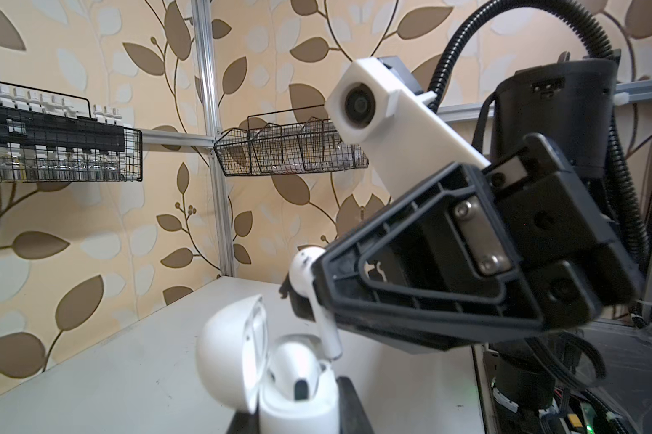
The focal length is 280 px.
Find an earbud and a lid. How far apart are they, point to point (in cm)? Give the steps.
Earbud: at (300, 274), depth ≈ 9.0 cm
Lid: at (232, 339), depth ≈ 7.6 cm
Offset in the image plane ≈ 2.3 cm
Depth offset = 9.0 − 7.6 = 1.4 cm
Distance = √(offset in the image plane² + depth offset²) = √(2.3² + 1.4²) = 2.7 cm
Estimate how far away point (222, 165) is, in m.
0.85
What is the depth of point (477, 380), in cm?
42.9
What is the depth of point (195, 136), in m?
0.81
